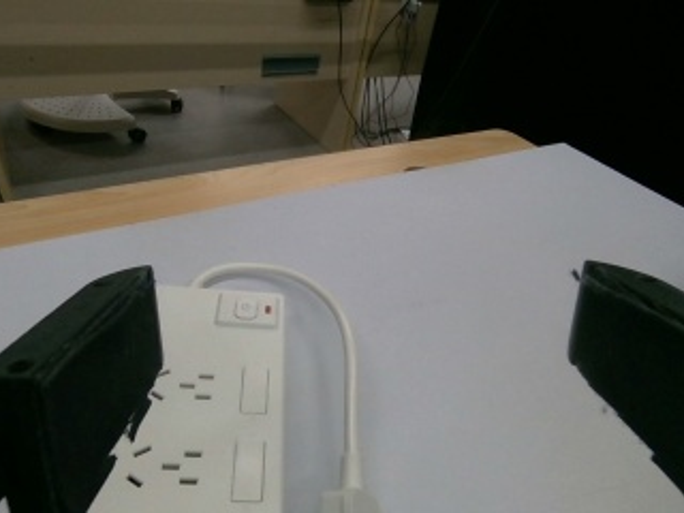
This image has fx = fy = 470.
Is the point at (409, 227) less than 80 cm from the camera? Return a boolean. True
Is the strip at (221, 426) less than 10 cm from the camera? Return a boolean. False
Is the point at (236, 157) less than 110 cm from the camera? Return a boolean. False
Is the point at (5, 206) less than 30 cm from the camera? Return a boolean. False
